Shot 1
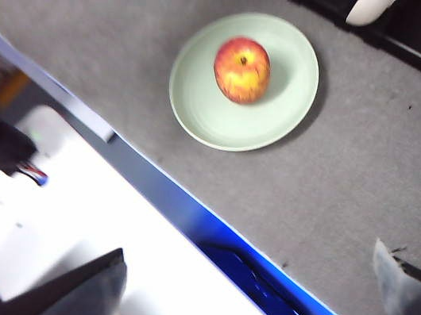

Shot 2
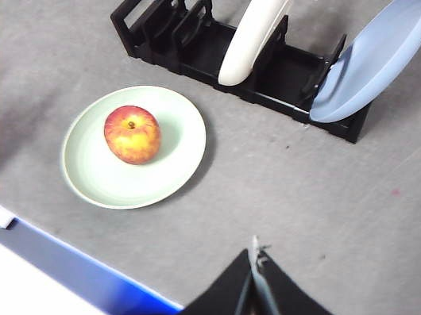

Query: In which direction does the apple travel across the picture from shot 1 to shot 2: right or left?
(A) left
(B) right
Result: (A) left
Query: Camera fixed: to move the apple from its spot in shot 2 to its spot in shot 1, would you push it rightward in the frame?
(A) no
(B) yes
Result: (B) yes
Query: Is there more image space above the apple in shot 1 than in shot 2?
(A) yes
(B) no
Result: (B) no
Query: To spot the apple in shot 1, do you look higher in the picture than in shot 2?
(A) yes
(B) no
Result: (A) yes
